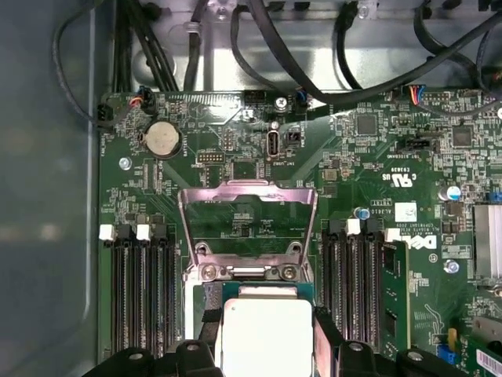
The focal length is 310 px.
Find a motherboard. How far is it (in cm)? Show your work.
Location: (377, 192)
Edge pixels: (99, 231), (495, 233)
Apparent size = sqrt((495 - 99)^2 + (233 - 231)^2) = 396 px
True size ≈ 22.1 cm
Depth = focal length * true size / apparent size = 310 * 22.1 / 396 = 17.3 cm
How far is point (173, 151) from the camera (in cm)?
18.2
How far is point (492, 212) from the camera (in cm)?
17.6
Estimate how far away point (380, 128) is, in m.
0.188
